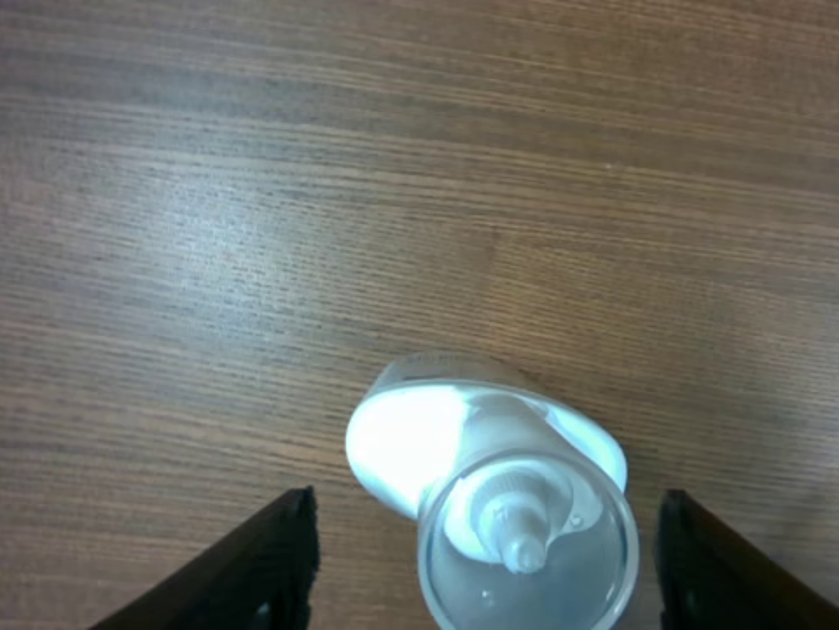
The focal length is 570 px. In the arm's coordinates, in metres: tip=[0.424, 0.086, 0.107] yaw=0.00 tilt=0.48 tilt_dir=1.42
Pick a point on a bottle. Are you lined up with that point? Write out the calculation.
Bottle: pixel (542, 461)
Spot straight below the gripper: (485, 517)
Error right in the image ≈ 0.006 m
Error up in the image ≈ 0.013 m
Image right, in the arm's axes = (cos(yaw), sin(yaw)) = (cos(0.00), sin(0.00)) = (1.000, 0.000)
Image up, in the arm's axes = (-sin(yaw), cos(yaw)) = (0.000, 1.000)
Move = error right · image right + error up · image up = 0.006 · (1.000, 0.000) + 0.013 · (0.000, 1.000) = (0.006, 0.013) m
Goal = tip + move = (0.424, 0.086) + (0.006, 0.013) = (0.430, 0.099) m
Distance to move = √(0.006² + 0.013²) = 0.014 m
Lined up (within 0.02 m)? 0.014 < 0.02, so yes
